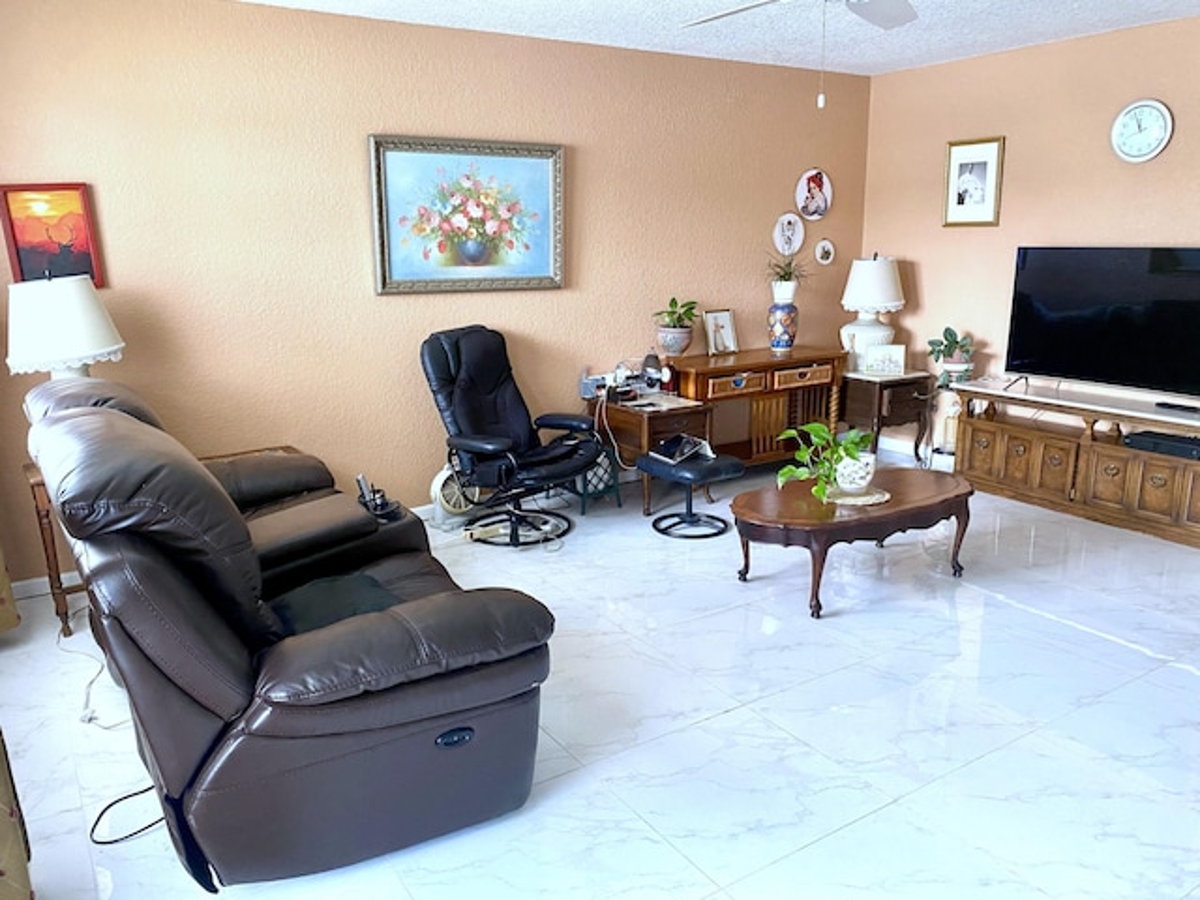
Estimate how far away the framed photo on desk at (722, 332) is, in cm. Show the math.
Opposite edges: (717, 309), (723, 353)
Real size ≈ 26.9 cm
Size in the image = √((723 - 717)² + (353 - 309)²) = 44 px
Focal length ≈ 890 px
Distance from the camera = focal length × real size / size in the image = 890 × 26.9 / 44 = 544.1 cm
